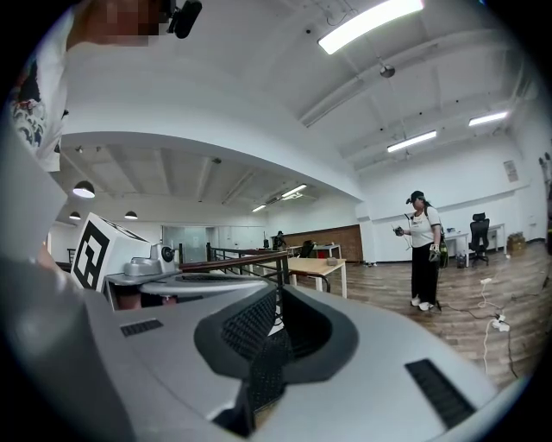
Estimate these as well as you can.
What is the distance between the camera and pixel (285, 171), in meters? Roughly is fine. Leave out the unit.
1.84

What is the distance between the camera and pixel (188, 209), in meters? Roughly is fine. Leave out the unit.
5.84

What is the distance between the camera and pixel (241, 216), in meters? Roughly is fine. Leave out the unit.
6.80

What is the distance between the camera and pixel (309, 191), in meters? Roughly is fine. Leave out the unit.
5.46

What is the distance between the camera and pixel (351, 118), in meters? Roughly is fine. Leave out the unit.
2.13

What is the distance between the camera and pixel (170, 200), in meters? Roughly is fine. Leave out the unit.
5.31

